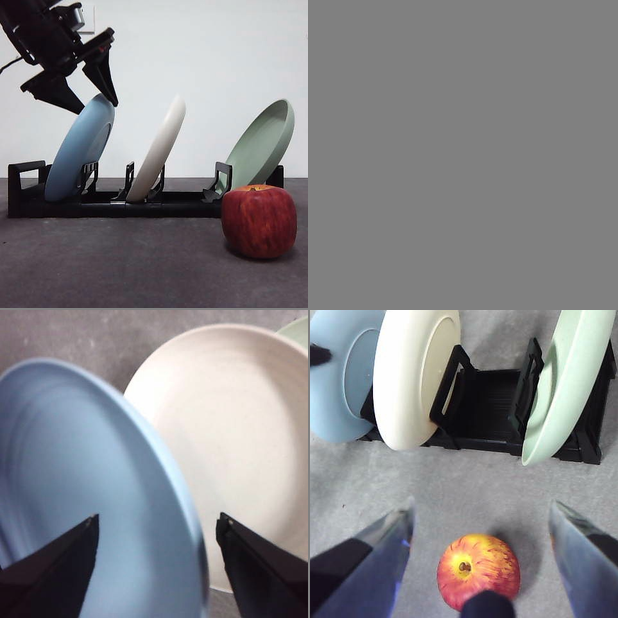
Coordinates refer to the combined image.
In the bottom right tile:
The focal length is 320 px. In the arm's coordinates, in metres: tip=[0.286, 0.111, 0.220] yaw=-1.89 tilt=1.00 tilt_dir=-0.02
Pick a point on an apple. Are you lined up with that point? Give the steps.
Apple: at (478, 571)
Going straight down, the gripper lands at: (574, 586)
Offset right in the image ≈ -0.067 m
Offset up in the image ≈ 0.006 m
Image right, in the arm's axes = (cos(yaw), sin(yaw)) = (cos(-1.89), sin(-1.89)) = (-0.314, -0.949)
Image up, in the arm's axes = (-sin(yaw), cos(yaw)) = (0.949, -0.314)
Move = offset right × image right + offset up × image up = -0.067 × (-0.314, -0.949) + 0.006 × (0.949, -0.314) = (0.027, 0.062) m
Goal = tip + move = (0.286, 0.111) + (0.027, 0.062) = (0.313, 0.173) m
Length of the move = √(0.027² + 0.062²) = 0.068 m
Lined up (within 0.02 m)? 0.068 ≥ 0.02, so no
